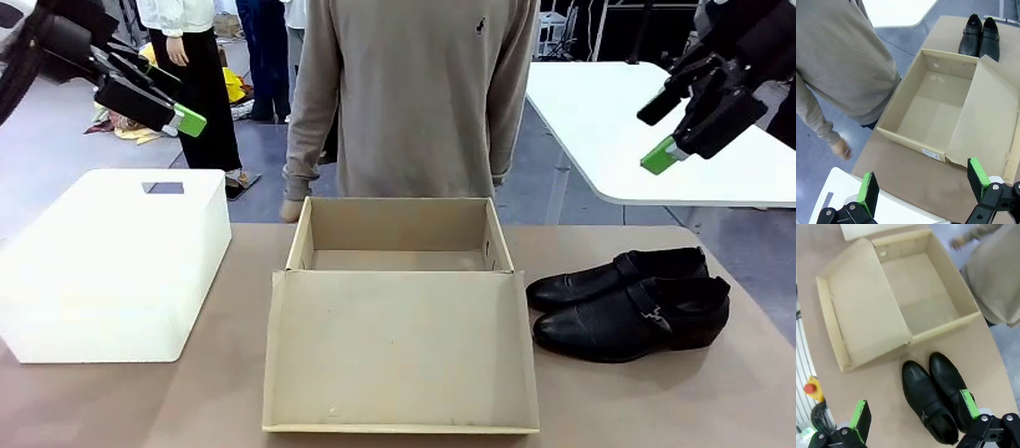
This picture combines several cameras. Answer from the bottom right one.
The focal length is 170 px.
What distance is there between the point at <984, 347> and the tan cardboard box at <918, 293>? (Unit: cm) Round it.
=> Looks like 29 cm.
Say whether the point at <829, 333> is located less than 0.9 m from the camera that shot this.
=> Yes
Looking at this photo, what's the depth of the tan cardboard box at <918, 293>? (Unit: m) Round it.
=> Looks like 0.56 m.
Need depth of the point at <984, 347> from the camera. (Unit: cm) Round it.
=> It's roughly 54 cm from the lens.
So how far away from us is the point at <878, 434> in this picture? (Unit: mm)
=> 448 mm or so.
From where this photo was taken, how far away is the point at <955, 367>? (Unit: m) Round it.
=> The depth is 0.49 m.
